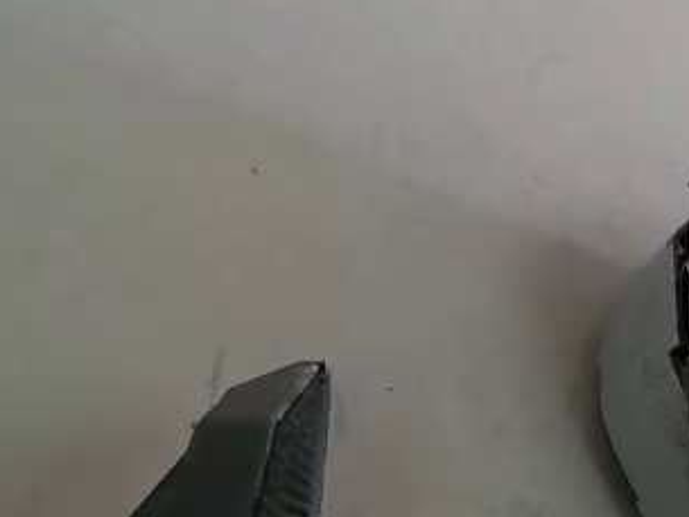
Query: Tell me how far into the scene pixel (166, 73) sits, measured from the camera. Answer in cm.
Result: I'd estimate 18.4 cm.
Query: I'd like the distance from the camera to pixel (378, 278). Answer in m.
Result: Somewhere near 0.170 m.
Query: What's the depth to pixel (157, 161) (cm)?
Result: Estimated at 16.7 cm.
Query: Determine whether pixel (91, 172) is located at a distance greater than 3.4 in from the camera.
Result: Yes.
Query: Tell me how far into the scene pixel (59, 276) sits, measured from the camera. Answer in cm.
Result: About 14.2 cm from the camera.
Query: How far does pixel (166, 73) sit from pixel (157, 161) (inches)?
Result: Just about 1.0 in.
